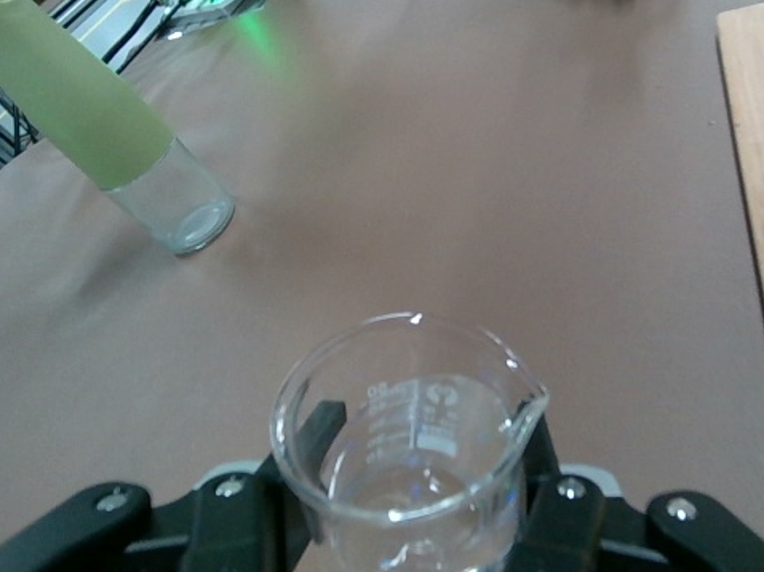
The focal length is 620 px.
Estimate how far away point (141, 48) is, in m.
0.979
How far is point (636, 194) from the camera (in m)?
0.386
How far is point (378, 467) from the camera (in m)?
0.151
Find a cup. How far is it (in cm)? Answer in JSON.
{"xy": [413, 496], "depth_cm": 14.6}
